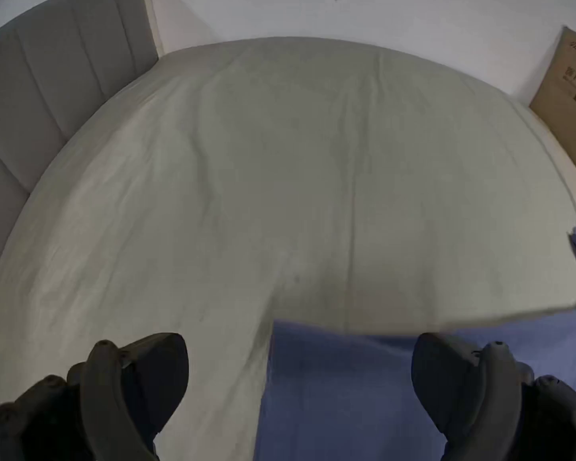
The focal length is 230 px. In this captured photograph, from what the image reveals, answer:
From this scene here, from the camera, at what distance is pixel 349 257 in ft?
0.544

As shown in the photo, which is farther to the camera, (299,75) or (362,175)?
(299,75)

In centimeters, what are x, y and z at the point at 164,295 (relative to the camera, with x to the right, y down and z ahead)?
(-9.5, 4.8, 15.2)

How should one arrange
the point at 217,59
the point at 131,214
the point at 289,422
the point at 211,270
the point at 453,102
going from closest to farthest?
the point at 289,422, the point at 211,270, the point at 131,214, the point at 453,102, the point at 217,59

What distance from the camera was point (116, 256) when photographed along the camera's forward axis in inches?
6.66

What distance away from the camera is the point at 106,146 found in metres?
0.266

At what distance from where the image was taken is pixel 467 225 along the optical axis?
178 mm

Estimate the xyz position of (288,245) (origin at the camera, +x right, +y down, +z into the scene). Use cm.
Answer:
(0.0, 1.1, 17.3)

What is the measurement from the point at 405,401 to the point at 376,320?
6.3 cm

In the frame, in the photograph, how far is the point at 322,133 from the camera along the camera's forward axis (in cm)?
24.6

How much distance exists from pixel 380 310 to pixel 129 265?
0.672ft

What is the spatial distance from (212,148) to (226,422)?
254 mm

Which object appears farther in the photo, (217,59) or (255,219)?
(217,59)

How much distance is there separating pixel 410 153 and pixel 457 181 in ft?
0.213

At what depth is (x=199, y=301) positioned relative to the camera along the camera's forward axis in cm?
15.1

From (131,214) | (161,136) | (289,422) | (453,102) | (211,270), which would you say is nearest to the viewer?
(289,422)

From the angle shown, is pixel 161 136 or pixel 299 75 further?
pixel 299 75

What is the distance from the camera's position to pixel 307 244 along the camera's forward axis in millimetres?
173

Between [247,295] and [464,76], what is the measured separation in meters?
0.867

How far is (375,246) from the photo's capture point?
17.0cm

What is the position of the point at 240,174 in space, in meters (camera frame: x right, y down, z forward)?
(-0.046, -0.054, 0.213)

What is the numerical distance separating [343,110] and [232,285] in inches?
10.26

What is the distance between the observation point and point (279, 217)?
0.186m
